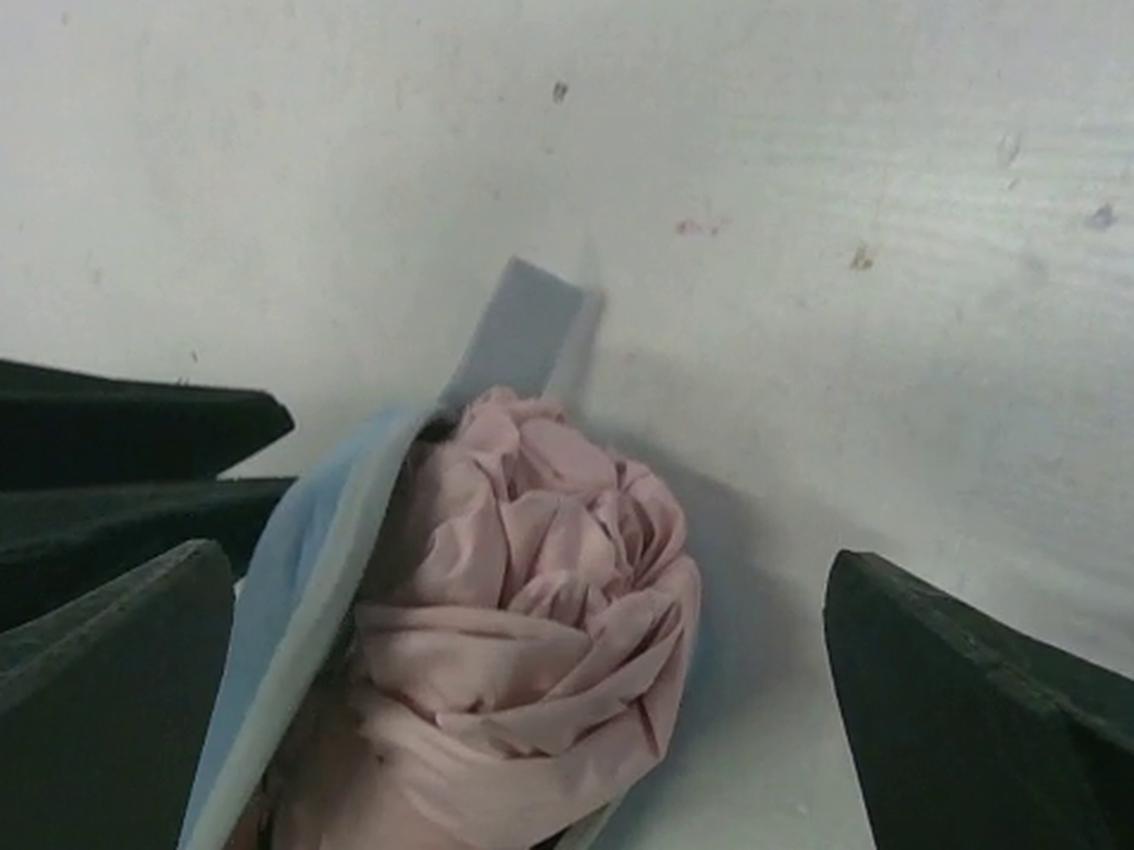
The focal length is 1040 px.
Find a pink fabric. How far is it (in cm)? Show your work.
Location: (489, 725)
Opposite edges: (347, 674), (617, 794)
Size in pixels = sqrt((617 - 347)^2 + (794 - 674)^2) = 295 px
Physical size: about 5.6 cm
Depth = focal length * physical size / size in pixels = 1040 * 5.6 / 295 = 19.7 cm
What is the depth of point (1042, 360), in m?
0.18
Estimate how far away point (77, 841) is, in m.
0.10
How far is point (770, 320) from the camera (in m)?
0.22
